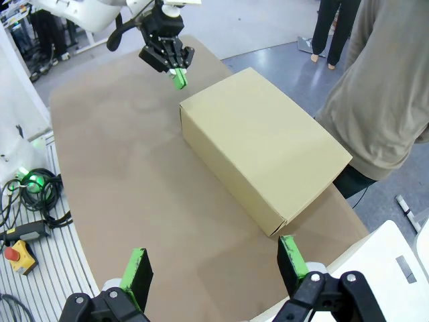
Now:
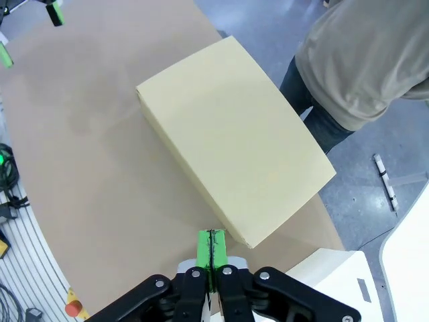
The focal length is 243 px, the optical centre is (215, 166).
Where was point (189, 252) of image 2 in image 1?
[225, 253]
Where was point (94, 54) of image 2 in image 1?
[139, 95]
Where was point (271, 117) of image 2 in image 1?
[288, 121]
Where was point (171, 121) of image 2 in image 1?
[209, 125]
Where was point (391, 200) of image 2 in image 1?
hidden
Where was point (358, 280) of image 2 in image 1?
[397, 258]
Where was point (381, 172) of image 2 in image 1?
[405, 211]
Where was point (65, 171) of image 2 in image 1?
[110, 182]
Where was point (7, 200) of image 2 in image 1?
[42, 218]
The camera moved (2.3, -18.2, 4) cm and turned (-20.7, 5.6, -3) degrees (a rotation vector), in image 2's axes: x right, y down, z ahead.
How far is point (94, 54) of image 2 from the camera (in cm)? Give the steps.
In image 1: (139, 95)
Lens distortion: too large to triangulate
Depth ≈ 51.4 cm
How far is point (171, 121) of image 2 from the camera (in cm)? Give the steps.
In image 1: (209, 125)
Lens distortion: small
Corrected for the turn = (209, 125) rotated by (20.7, -5.6, 3) degrees = (187, 22)
Shift in y = 22 − 121 = -99 px
Pixels from centre = 22 − 166 = -144 px
Depth = (focal length × move down − pixels from centre × move ahead) / shift = (243 × (-18.2) − (-144) × 4) / (-99) = (-4422.6 − (-576)) / (-99) = -3846.6 / (-99) = 38.9 cm
